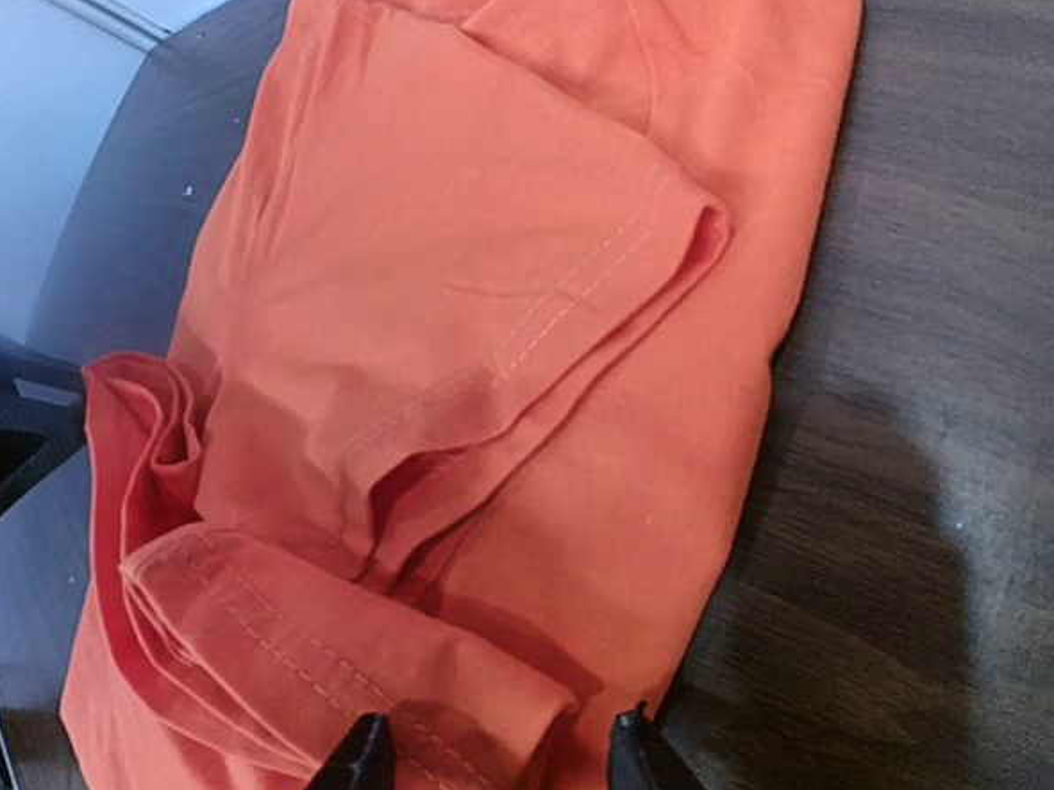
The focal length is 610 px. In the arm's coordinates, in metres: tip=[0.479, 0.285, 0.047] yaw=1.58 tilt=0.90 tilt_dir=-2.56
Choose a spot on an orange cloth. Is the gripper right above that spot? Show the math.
Orange cloth: at (424, 478)
Spot straight below the gripper: (503, 743)
Error right in the picture ~ -0.031 m
Error up in the picture ~ 0.053 m
Picture right, in the arm's axes = (cos(yaw), sin(yaw)) = (cos(1.58), sin(1.58)) = (-0.009, 1.000)
Picture up, in the arm's axes = (-sin(yaw), cos(yaw)) = (-1.000, -0.009)
Move = error right * picture right + error up * picture up = -0.031 * (-0.009, 1.000) + 0.053 * (-1.000, -0.009) = (-0.053, -0.031) m
New position = tip + move = (0.479, 0.285) + (-0.053, -0.031) = (0.426, 0.254) m
Length of the move = sqrt((-0.053)**2 + (-0.031)**2) = 0.061 m
Lined up (within 0.02 m)? 0.061 >= 0.02, so no
